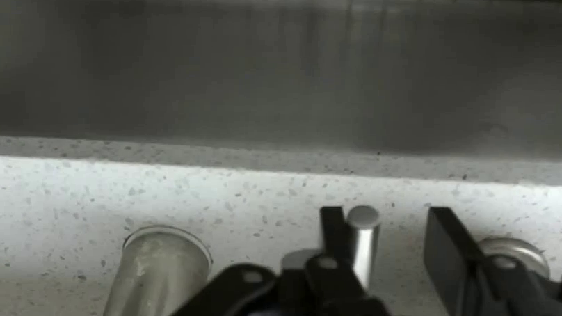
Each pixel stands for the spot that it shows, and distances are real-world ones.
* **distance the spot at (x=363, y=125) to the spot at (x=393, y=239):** 0.062 meters
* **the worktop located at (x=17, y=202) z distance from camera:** 0.245 meters
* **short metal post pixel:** (x=149, y=289)
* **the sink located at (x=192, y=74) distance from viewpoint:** 0.305 meters
